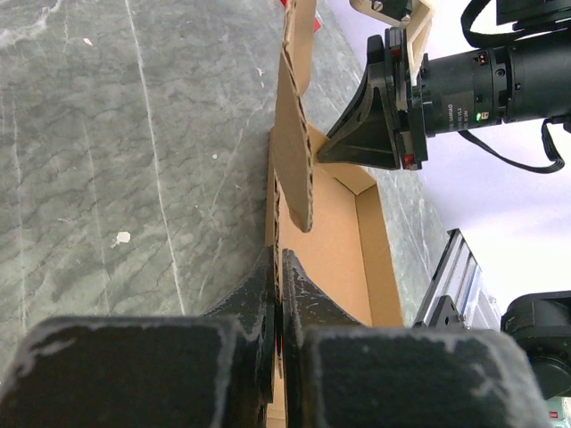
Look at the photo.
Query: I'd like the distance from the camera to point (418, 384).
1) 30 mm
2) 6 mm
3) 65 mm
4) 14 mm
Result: 1
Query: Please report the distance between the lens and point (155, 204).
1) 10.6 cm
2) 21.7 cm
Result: 2
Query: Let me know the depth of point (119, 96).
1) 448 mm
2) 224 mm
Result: 2
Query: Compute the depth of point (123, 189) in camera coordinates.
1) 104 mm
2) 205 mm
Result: 2
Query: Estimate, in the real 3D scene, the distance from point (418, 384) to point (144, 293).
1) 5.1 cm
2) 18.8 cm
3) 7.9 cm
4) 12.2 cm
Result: 2
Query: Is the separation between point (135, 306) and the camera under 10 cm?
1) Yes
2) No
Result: 2
